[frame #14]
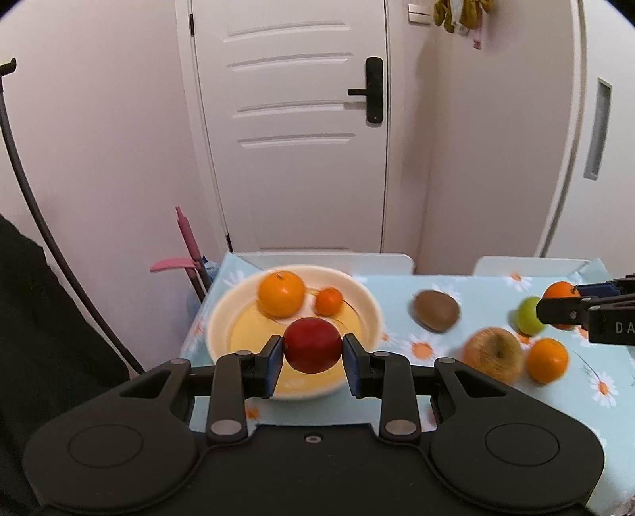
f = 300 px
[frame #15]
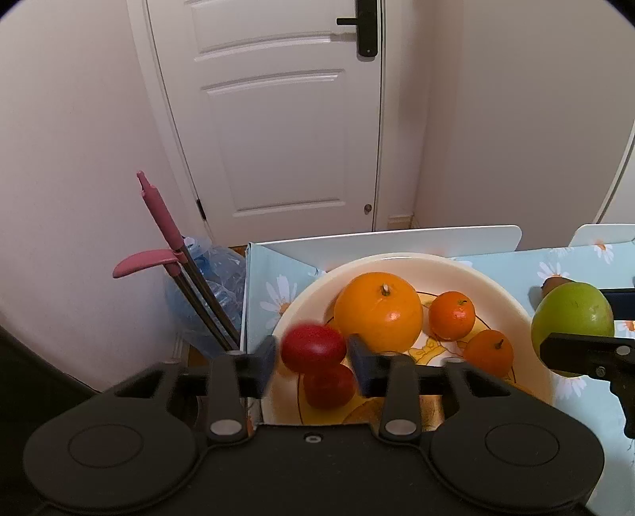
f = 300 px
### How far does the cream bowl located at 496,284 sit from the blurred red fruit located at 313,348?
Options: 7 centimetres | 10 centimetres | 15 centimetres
15 centimetres

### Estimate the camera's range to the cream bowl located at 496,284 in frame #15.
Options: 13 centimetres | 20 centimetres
20 centimetres

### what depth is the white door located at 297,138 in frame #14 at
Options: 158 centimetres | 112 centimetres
112 centimetres

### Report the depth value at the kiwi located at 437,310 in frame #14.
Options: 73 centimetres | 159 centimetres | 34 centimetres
34 centimetres

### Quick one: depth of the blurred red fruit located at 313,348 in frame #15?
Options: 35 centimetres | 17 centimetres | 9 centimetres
17 centimetres

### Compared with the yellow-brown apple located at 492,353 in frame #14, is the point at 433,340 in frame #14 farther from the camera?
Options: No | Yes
Yes

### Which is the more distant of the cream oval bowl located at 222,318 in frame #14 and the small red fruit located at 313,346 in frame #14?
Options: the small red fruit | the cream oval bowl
the cream oval bowl

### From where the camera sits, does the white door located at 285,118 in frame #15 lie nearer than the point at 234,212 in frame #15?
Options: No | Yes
Yes

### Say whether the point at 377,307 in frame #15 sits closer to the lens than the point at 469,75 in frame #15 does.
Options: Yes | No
Yes

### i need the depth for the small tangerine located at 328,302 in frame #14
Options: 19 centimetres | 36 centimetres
36 centimetres

